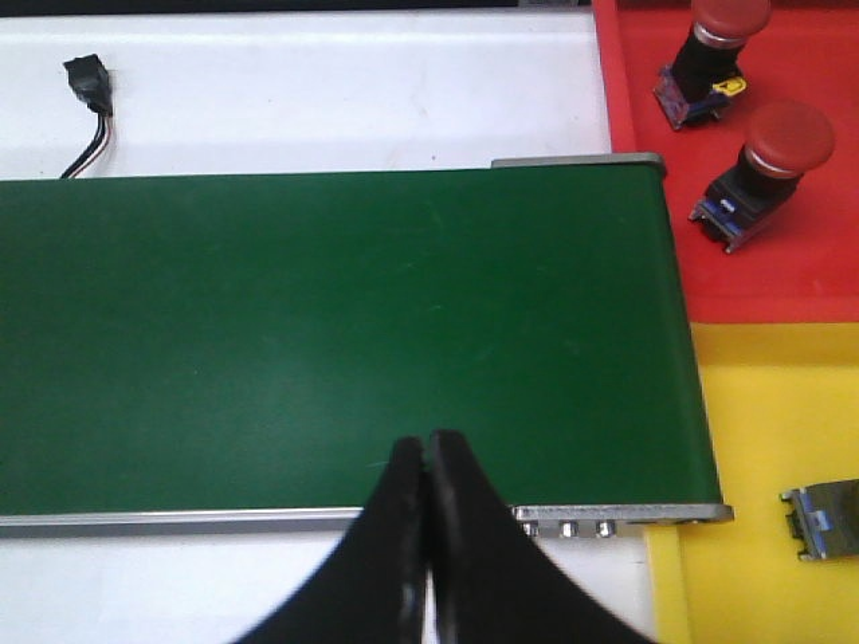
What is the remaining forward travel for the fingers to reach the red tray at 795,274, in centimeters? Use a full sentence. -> Measured along the approach axis, the fingertips are short of the red tray at 795,274 by 23.9 cm.
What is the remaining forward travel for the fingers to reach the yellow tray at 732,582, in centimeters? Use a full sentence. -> Measured along the approach axis, the fingertips are short of the yellow tray at 732,582 by 13.4 cm.
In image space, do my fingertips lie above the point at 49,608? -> Yes.
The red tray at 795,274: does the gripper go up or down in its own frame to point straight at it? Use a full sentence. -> In the gripper frame, pointing straight at the red tray at 795,274 requires the gripper to move down.
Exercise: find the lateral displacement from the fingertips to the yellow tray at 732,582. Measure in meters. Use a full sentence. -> Measured left/right from the fingertips, the yellow tray at 732,582 sits 0.130 m to the right.
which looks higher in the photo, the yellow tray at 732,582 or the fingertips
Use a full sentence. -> In the photo, the fingertips appear higher than the yellow tray at 732,582.
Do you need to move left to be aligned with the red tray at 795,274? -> No.
